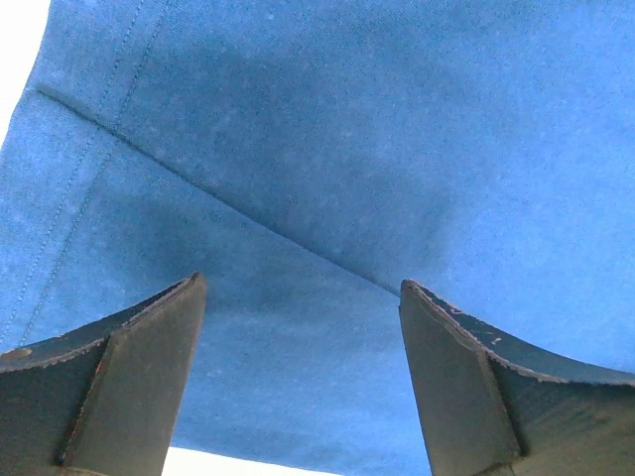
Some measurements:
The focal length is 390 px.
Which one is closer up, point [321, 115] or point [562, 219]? point [321, 115]
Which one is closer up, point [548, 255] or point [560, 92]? point [560, 92]
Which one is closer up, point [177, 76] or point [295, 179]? point [177, 76]
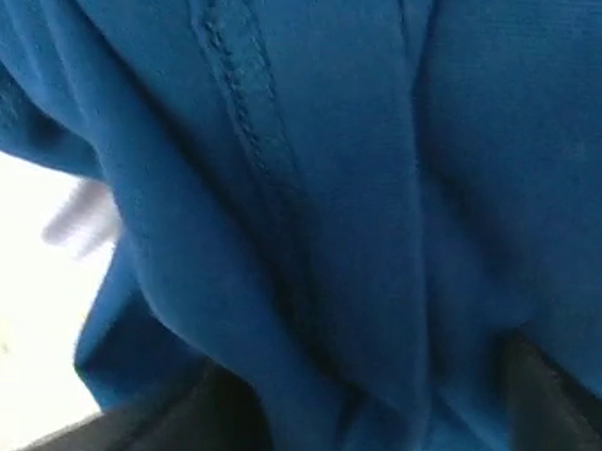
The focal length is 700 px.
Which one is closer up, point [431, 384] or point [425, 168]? point [425, 168]
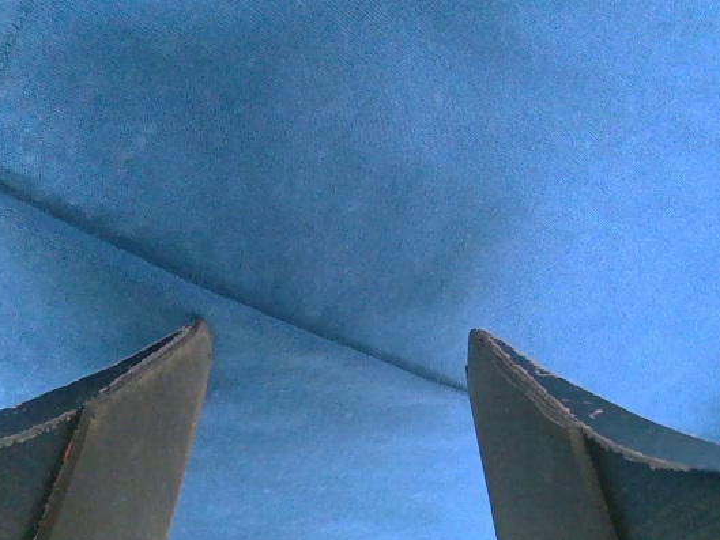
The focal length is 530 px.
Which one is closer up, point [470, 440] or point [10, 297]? point [10, 297]
